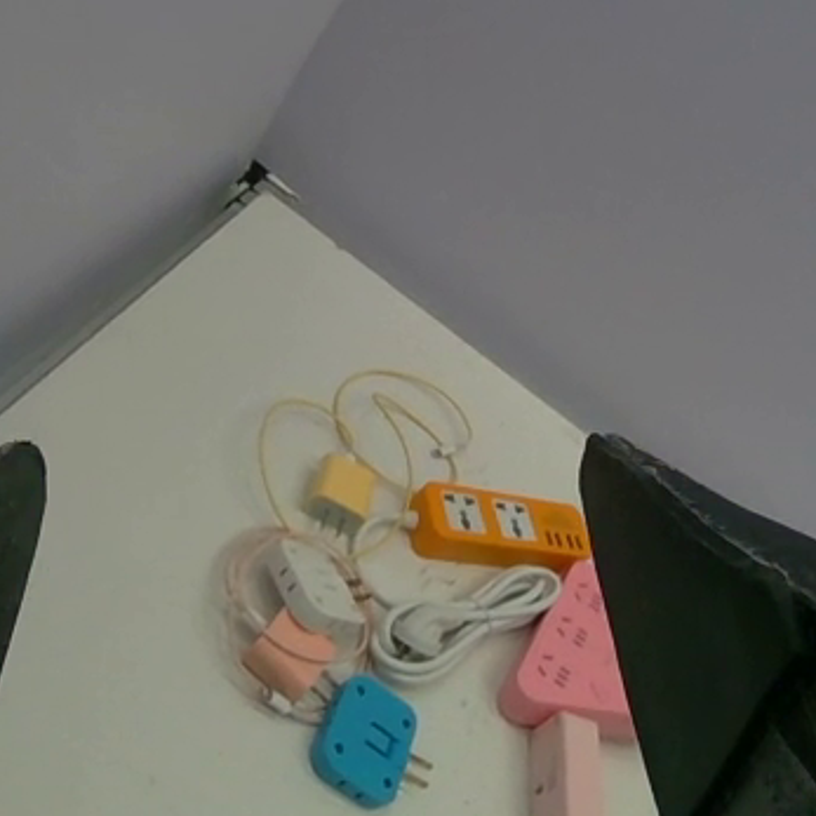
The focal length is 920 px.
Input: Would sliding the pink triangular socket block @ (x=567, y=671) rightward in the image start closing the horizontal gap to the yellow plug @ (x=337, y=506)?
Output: no
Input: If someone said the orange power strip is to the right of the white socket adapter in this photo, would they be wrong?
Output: no
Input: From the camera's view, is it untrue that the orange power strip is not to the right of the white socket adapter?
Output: yes
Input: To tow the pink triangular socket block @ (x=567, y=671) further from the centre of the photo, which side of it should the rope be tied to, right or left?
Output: right
